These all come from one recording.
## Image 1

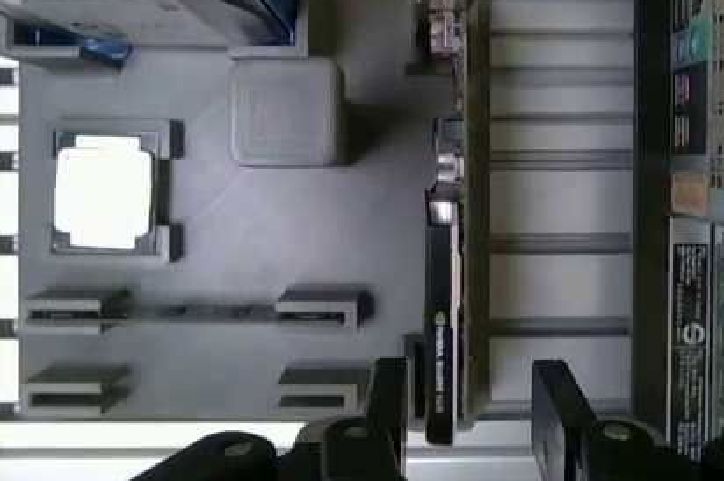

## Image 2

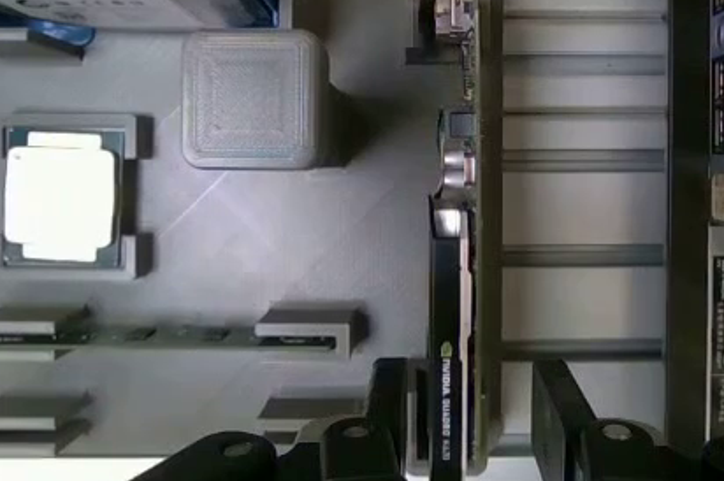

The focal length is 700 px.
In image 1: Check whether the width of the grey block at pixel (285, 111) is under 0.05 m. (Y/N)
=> Y.
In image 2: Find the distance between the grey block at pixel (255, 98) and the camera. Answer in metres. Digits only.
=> 0.141
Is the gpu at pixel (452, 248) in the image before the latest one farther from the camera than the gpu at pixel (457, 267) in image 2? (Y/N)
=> Y.
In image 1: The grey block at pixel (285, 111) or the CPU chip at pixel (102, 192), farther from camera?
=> CPU chip
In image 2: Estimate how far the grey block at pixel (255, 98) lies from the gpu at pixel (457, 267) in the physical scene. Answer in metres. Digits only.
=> 0.090
